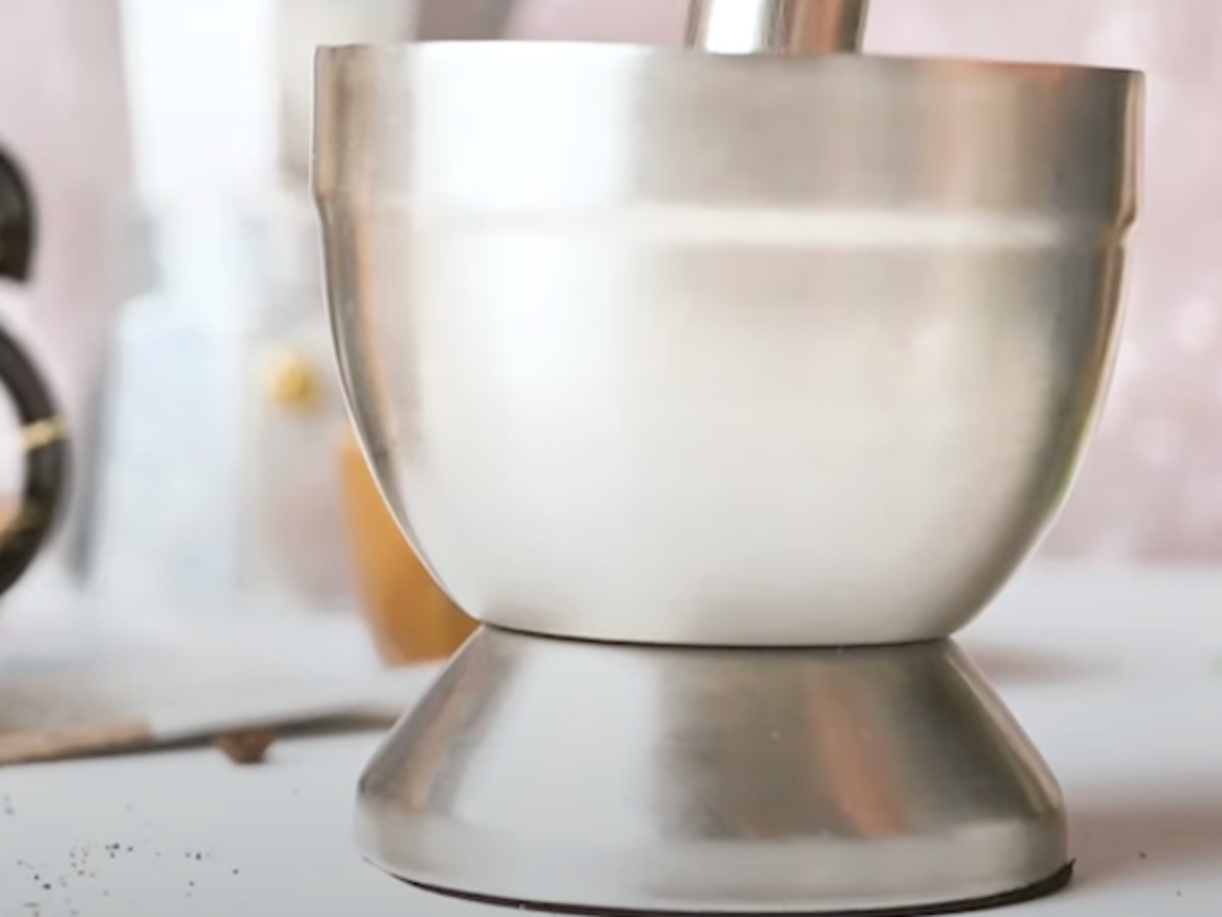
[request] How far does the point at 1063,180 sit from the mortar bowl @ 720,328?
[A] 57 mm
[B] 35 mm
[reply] [A]
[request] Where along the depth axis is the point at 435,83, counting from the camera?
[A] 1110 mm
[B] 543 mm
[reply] [B]
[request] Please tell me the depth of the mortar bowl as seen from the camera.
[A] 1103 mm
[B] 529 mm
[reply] [B]
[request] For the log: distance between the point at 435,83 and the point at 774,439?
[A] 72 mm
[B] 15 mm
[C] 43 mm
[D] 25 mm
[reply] [A]
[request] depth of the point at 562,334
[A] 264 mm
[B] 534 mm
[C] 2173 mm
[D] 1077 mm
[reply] [B]
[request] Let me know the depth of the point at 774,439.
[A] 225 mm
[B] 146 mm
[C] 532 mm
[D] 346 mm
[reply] [C]
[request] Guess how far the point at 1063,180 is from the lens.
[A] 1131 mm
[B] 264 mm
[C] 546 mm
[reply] [C]
